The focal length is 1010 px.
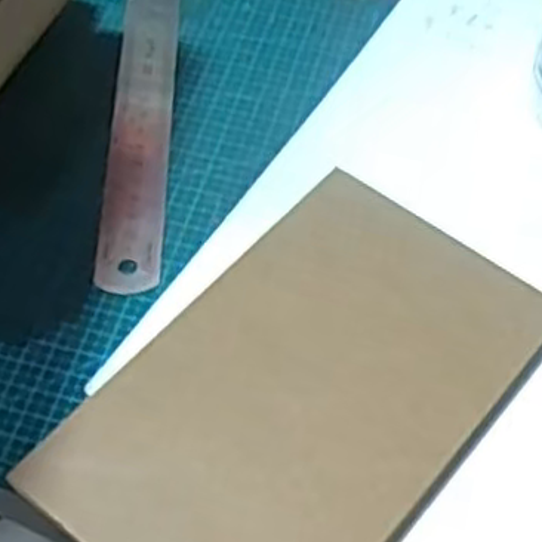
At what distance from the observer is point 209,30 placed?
499 millimetres

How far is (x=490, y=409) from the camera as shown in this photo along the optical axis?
36.9cm

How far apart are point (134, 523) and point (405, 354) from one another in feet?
0.390

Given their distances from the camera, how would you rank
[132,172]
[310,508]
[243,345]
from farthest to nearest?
[132,172]
[243,345]
[310,508]

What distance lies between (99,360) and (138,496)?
67 millimetres

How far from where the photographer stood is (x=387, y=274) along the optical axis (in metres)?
0.402

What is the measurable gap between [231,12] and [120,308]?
0.185m

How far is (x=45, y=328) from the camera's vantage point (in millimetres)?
394

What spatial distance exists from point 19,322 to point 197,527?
4.56 inches

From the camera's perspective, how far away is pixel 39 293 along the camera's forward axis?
0.402 meters

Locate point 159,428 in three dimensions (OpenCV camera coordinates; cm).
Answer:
(-3.9, 5.5, 35.4)

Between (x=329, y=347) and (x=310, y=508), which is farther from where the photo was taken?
(x=329, y=347)

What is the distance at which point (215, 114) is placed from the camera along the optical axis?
465 millimetres

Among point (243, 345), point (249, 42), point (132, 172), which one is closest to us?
point (243, 345)

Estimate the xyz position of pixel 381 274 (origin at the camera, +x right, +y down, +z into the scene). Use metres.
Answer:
(0.044, 0.001, 0.402)

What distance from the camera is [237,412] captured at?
0.359 metres

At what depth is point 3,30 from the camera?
36.0cm

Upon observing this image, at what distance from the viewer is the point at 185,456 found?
34.8 centimetres

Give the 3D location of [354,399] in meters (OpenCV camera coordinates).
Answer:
(0.031, 0.047, 0.368)

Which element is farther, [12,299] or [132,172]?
[132,172]

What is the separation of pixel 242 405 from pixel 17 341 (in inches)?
3.74

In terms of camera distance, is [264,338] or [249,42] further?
[249,42]

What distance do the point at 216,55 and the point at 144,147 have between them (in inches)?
2.73
